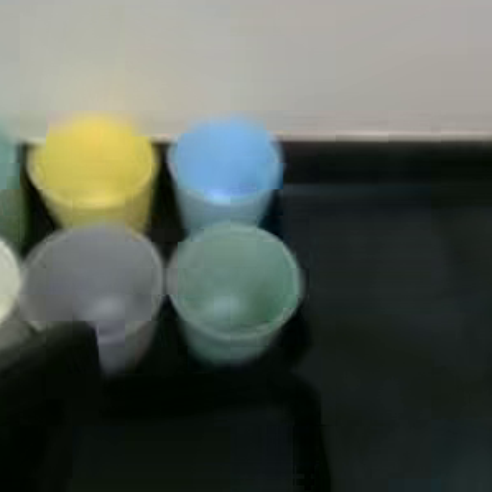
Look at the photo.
[request] To switch this shot from landscape to portrait, suppose you rotate it a quarter turn to the left, counterclockwise. Would the blue cup seen at (224, 157) then sit above or below the yellow cup seen at (92, 163)?
[reply] above
[request] Measuring how far the yellow cup seen at (92, 163) is from the blue cup seen at (224, 157), with the tape's end hooked on the yellow cup seen at (92, 163), which way does the tape run across the photo: left or right?
[reply] right
